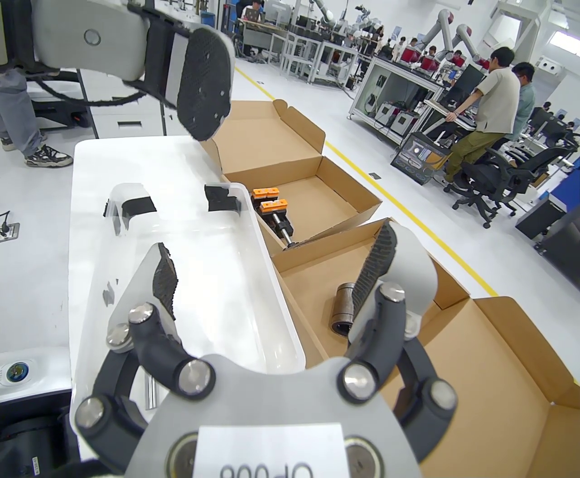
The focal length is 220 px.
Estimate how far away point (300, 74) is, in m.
4.394
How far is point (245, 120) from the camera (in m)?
0.617
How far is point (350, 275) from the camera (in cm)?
42.4
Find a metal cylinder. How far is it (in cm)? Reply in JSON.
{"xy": [343, 309], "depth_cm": 32.3}
